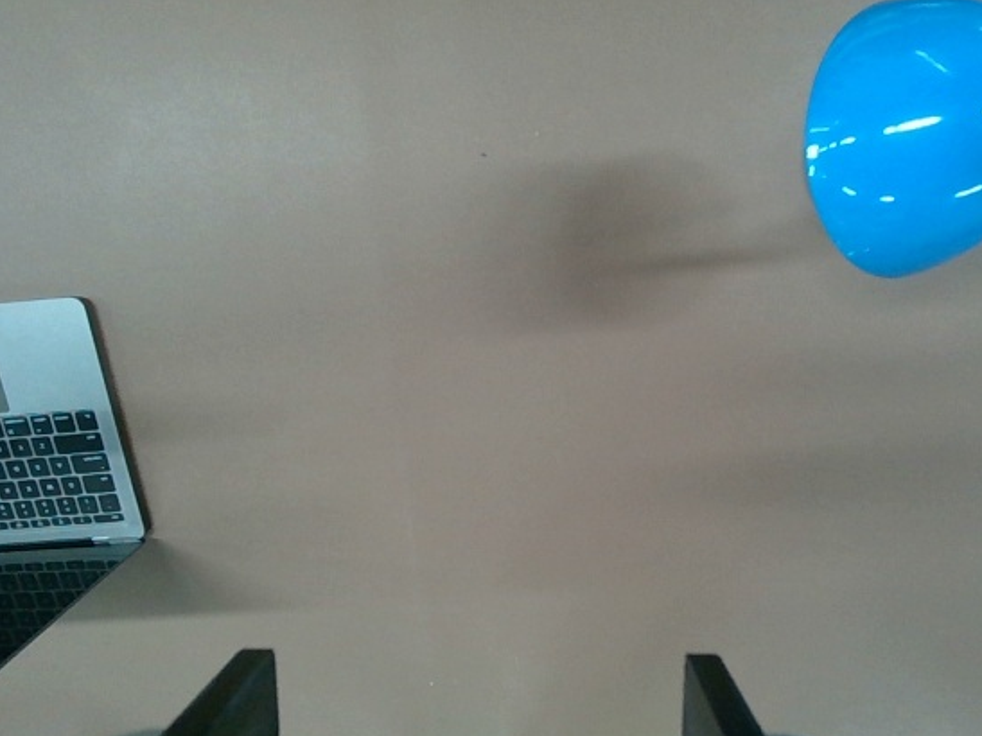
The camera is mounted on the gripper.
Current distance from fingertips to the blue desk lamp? 264 millimeters
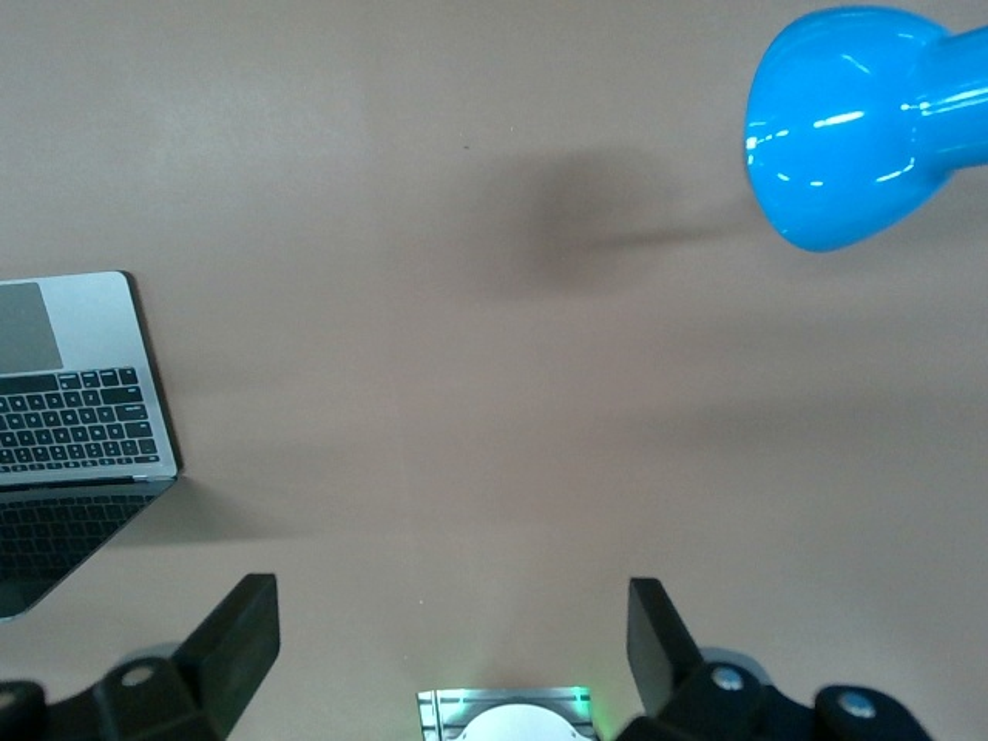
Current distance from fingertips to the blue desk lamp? 267 millimeters
